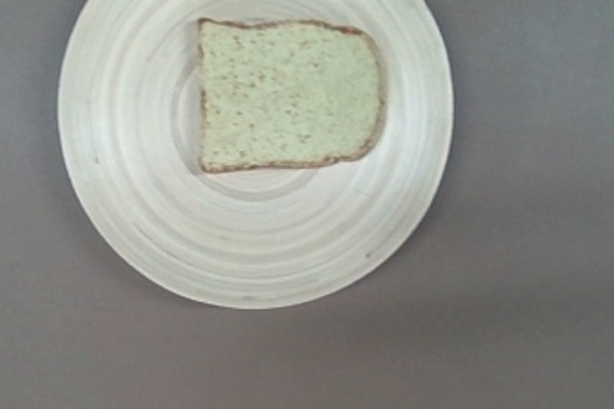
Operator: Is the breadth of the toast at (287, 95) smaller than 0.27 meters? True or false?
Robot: true
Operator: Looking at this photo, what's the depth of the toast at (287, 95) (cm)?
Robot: Approximately 54.7 centimeters.
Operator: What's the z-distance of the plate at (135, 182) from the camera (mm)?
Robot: The camera is 567 millimeters from the plate at (135, 182).
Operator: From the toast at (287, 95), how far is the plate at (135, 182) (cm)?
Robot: approx 13.9 centimeters
